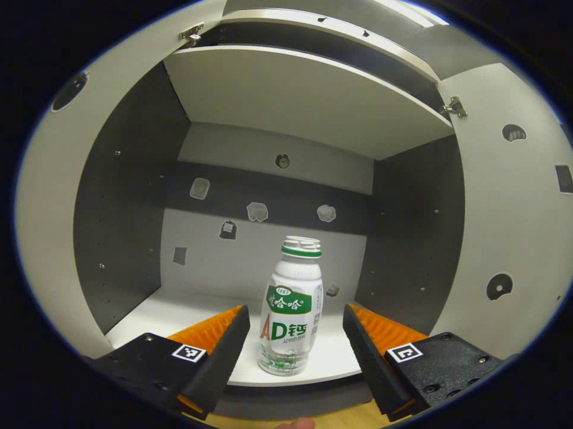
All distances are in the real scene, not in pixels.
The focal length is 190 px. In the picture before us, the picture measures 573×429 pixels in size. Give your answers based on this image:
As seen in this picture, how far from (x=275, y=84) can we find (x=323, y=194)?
285mm

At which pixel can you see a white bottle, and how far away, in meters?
(290, 315), 0.146 meters

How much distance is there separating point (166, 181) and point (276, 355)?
0.39 meters

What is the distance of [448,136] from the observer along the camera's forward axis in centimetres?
23.0

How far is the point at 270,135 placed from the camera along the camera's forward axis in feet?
1.31

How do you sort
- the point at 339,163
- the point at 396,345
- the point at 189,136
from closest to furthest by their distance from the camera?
the point at 396,345 < the point at 189,136 < the point at 339,163

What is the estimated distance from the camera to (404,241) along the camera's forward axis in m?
0.33

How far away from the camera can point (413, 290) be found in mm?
272

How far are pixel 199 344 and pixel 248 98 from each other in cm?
37.8

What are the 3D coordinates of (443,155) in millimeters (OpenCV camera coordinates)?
(286, -127, 247)

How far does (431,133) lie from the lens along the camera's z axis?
25.4cm

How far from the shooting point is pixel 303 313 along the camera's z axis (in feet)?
0.48

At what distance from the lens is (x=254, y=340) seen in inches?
9.33

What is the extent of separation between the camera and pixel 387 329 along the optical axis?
0.09 metres

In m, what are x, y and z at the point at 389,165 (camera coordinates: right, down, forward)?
(0.252, -0.140, 0.407)

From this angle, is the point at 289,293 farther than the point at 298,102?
No

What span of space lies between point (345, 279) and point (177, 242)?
16.42 inches

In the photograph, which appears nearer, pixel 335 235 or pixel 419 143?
pixel 419 143
